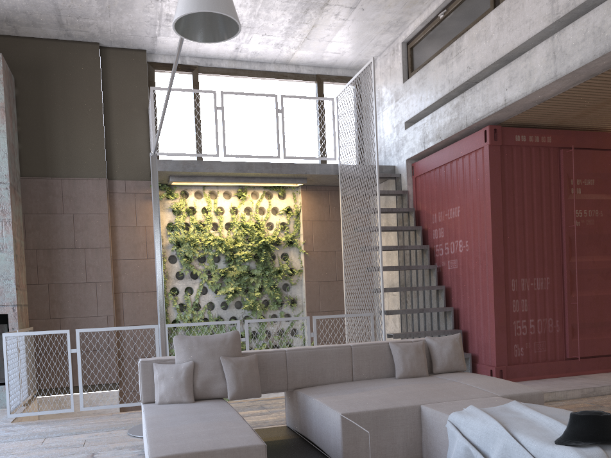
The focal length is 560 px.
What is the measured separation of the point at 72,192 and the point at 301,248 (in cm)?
359

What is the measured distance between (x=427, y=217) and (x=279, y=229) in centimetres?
245

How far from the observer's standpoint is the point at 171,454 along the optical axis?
2.92 metres

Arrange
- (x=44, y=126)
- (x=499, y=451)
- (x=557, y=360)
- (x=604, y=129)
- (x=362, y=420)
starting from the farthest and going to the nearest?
(x=44, y=126)
(x=604, y=129)
(x=557, y=360)
(x=362, y=420)
(x=499, y=451)

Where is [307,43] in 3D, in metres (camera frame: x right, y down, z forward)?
(0.02, -2.79, 9.13)

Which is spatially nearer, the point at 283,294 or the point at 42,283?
the point at 42,283

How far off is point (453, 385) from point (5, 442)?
13.7 ft

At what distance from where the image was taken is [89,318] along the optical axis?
26.7ft

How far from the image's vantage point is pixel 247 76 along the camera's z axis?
9632 millimetres

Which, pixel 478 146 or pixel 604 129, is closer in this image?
pixel 478 146

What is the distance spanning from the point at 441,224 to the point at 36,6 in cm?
601

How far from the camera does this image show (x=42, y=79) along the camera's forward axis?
8.42 meters

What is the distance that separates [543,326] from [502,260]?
102 cm

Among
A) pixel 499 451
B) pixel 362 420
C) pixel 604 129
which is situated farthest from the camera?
pixel 604 129

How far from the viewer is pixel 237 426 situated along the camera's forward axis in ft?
11.3

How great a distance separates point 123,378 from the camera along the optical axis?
27.1ft

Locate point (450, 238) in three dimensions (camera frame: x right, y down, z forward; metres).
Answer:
(1.96, 0.14, 7.74)

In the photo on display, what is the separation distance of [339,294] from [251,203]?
2091mm

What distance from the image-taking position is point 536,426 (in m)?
2.98

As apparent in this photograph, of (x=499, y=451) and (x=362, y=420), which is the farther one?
(x=362, y=420)

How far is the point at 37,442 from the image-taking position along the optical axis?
501 cm

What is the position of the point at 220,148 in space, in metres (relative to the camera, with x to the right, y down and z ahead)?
(-1.37, -1.27, 9.34)

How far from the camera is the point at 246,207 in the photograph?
936cm
